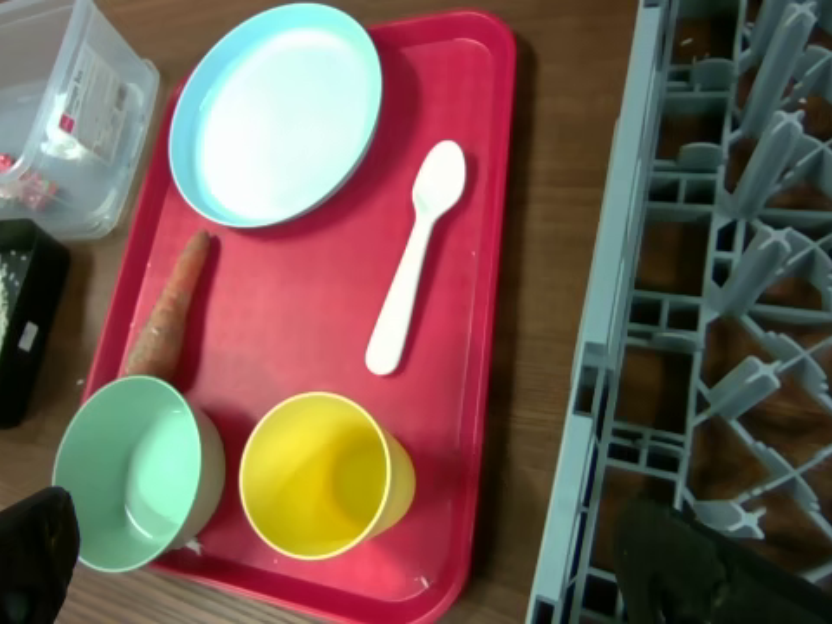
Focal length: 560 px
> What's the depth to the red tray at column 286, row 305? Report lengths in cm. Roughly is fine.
40 cm
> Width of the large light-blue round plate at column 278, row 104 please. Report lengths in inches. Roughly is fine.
7 in
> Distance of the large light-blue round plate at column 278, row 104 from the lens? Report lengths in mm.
460 mm
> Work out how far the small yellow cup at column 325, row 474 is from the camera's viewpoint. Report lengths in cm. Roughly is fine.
33 cm
